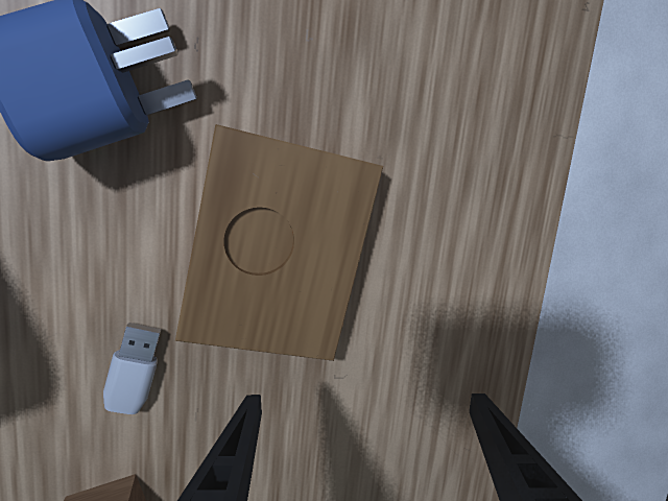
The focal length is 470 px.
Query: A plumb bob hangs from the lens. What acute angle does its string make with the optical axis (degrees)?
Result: around 19°
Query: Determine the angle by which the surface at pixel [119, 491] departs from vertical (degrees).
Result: around 0°
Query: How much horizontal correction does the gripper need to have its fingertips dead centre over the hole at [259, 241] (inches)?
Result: around 1.7 inches
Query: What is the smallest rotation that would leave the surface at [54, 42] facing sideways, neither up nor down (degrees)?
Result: around 90°
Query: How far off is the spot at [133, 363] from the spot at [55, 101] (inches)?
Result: around 3.7 inches
